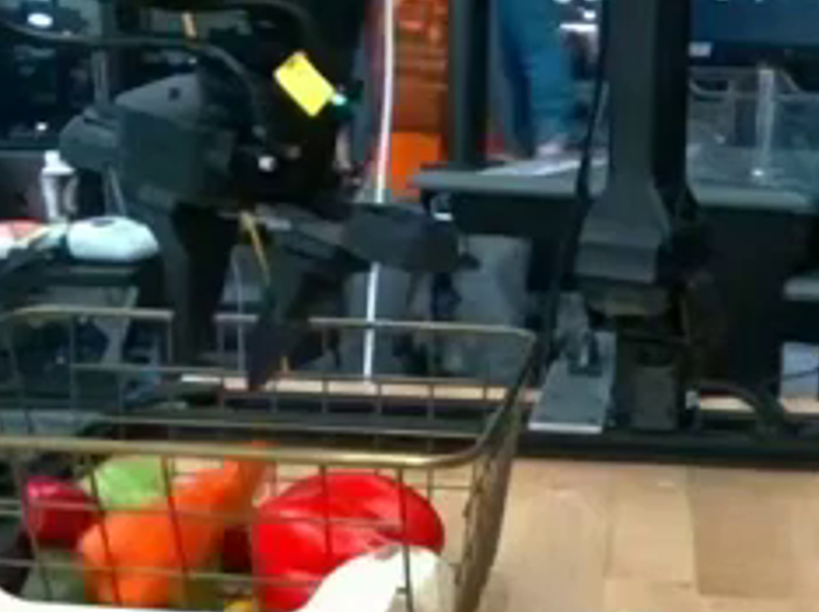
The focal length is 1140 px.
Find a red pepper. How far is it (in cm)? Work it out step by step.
Location: (344, 512)
Edge pixels: (254, 562), (419, 495)
Apparent size = √((419 − 254)² + (562 − 495)²) = 178 px
True size ≈ 7.6 cm
Distance = focal length × true size / apparent size = 1140 × 7.6 / 178 = 48.7 cm
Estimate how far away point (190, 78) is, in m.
0.450
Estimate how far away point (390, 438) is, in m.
0.777
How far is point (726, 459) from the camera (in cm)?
75.3
